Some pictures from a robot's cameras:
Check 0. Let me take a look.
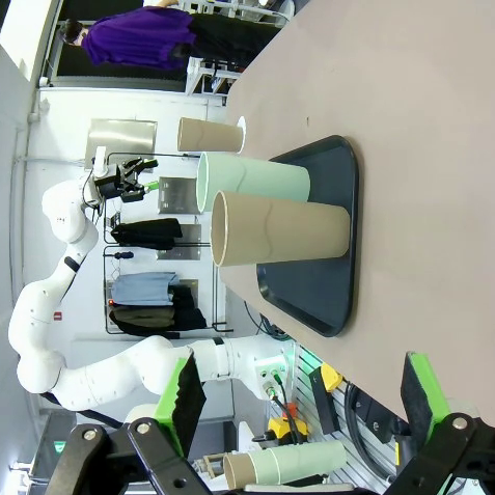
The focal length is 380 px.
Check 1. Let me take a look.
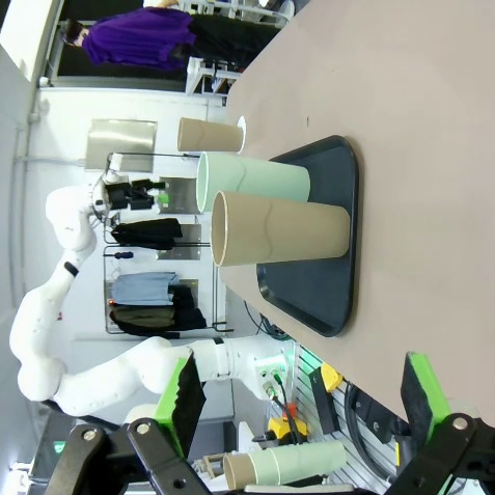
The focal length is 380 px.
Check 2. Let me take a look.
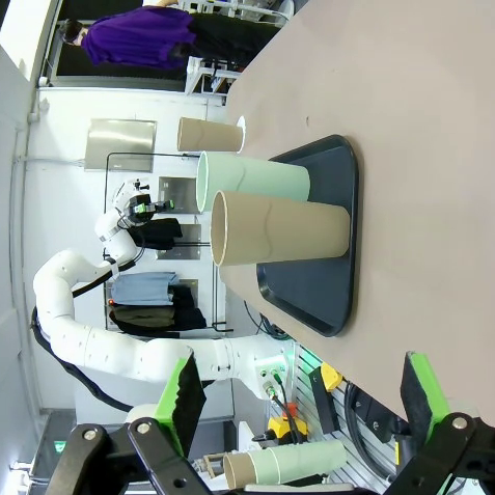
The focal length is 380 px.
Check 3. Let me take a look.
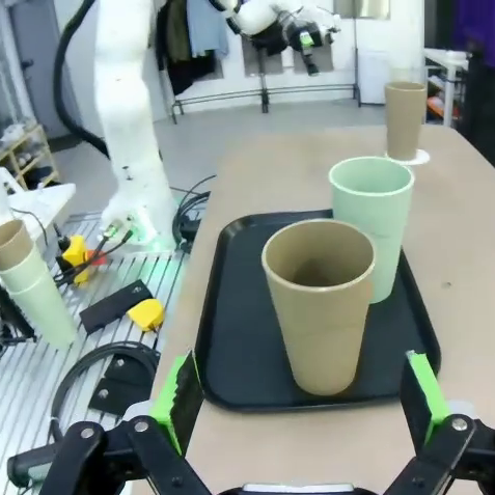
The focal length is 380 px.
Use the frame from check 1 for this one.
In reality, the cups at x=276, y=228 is 0.07 m wide.
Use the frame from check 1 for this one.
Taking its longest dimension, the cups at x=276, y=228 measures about 0.17 m.
